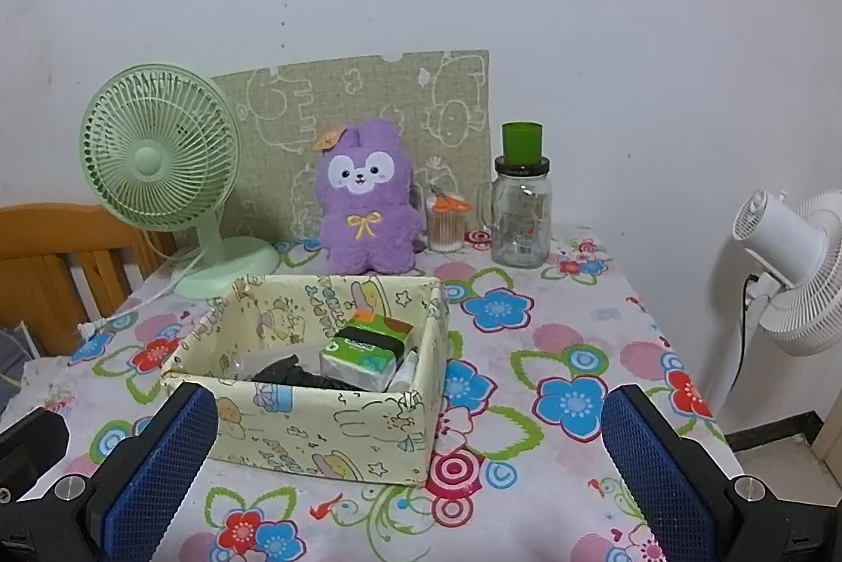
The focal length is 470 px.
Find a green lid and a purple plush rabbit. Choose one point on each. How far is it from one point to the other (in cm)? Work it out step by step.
Green lid: at (523, 138), depth ≈ 54.7 cm
Purple plush rabbit: at (364, 179), depth ≈ 61.2 cm
Difference across the image ≈ 20.4 cm
Depth difference = 61.2 − 54.7 = 6.5 cm
Straight-line distance = √(difference across the image² + depth difference²) = √(20.4² + 6.5²) = 21.4 cm
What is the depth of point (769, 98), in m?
0.602
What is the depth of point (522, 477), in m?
0.313
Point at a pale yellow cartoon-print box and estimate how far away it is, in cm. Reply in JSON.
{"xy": [376, 438], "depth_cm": 28.9}
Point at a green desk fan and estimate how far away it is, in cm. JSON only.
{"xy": [158, 131], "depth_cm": 46.5}
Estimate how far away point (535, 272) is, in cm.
59.7
